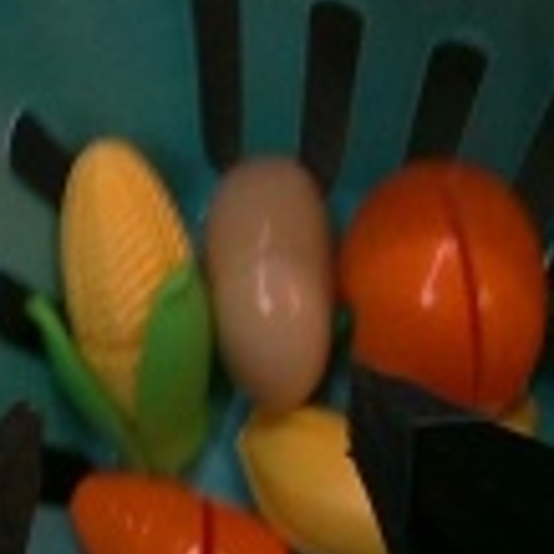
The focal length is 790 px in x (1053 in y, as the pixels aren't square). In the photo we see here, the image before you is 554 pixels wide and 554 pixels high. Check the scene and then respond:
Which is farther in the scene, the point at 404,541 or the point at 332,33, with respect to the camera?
the point at 332,33

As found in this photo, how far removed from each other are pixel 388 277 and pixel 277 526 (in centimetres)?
6.6

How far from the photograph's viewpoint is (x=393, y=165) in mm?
248

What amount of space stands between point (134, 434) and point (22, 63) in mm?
87

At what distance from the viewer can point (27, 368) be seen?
216 millimetres

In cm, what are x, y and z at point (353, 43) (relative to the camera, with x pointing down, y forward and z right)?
(-4.6, 21.1, 1.9)

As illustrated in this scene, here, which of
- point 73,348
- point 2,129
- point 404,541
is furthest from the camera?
point 73,348

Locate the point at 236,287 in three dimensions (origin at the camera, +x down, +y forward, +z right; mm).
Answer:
(2, 229, -12)

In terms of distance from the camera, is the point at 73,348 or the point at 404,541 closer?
the point at 404,541

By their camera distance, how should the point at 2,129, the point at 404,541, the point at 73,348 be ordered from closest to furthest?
the point at 404,541 → the point at 2,129 → the point at 73,348

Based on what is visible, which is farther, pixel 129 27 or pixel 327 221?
pixel 327 221

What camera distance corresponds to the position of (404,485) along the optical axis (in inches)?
5.02

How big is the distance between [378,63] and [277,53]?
0.027 meters

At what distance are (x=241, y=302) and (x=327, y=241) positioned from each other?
1.18 inches

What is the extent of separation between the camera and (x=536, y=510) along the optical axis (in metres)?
0.096

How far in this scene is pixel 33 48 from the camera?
187 millimetres

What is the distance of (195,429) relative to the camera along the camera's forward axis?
237 millimetres

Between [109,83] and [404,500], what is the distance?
0.429ft

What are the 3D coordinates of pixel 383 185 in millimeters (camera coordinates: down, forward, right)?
(-19, 229, 29)

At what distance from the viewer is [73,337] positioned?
0.220 meters

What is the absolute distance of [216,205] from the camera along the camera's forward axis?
23.8cm

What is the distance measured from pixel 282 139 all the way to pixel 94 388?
8.2 centimetres

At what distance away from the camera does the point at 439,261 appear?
212 millimetres
